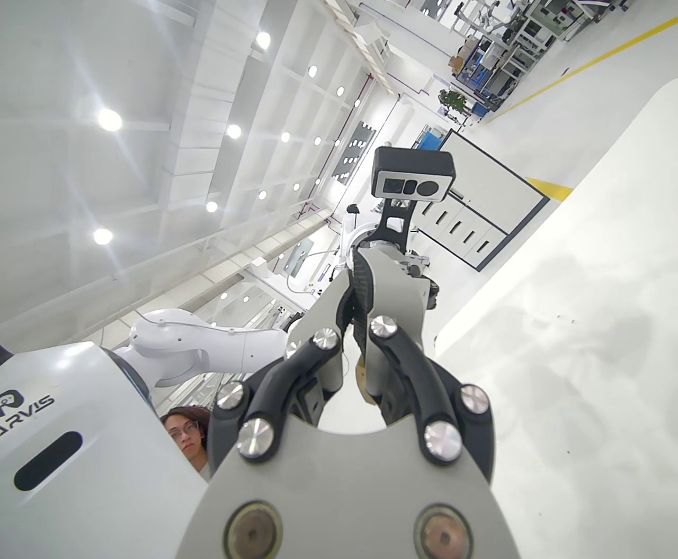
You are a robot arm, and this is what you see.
For the log: distance between point (180, 135) and point (456, 253)?
[a] 1.86 meters
[b] 3.47 meters
[c] 1.00 meters
[d] 0.53 meters
-> [b]
I want to know how far point (345, 134) is from point (524, 376).
[a] 4.25 meters
[b] 11.69 meters
[c] 7.05 meters
[d] 19.39 meters
-> [c]
For this image, is the camera closer to point (180, 135) or not, when compared with point (92, 461)?
[a] No
[b] Yes
-> [a]
Looking at this photo, what's the depth of point (575, 83)?
[a] 2.57 meters
[b] 1.47 meters
-> [a]
